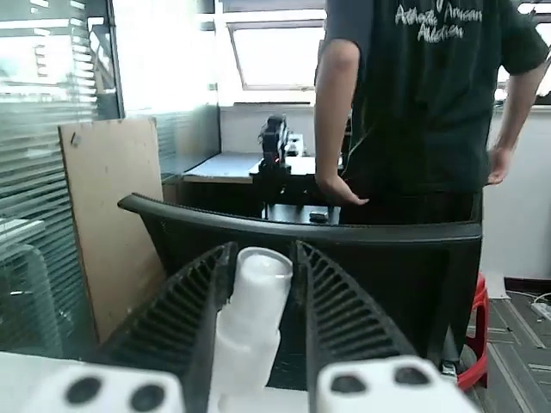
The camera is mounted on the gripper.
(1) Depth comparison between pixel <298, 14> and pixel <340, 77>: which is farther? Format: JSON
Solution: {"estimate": "pixel <298, 14>"}
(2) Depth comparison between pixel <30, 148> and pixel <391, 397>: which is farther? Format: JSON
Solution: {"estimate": "pixel <30, 148>"}
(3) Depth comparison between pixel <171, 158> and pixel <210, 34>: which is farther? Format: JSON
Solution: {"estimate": "pixel <210, 34>"}
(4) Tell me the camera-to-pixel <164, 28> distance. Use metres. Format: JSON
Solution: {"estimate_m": 1.6}
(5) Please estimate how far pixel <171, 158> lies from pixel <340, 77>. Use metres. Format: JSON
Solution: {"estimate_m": 1.1}
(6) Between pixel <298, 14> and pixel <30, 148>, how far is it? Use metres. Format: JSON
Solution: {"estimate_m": 1.6}
